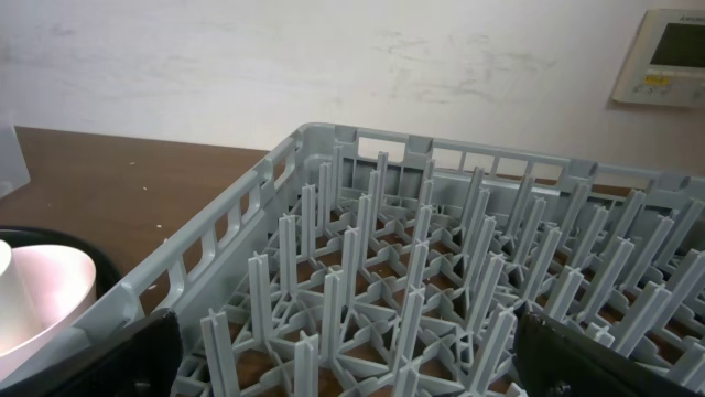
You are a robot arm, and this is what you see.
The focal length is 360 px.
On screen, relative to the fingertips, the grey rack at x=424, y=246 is higher.
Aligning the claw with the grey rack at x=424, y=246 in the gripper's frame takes 5cm to the right and 7cm down.
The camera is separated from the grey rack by 26cm.
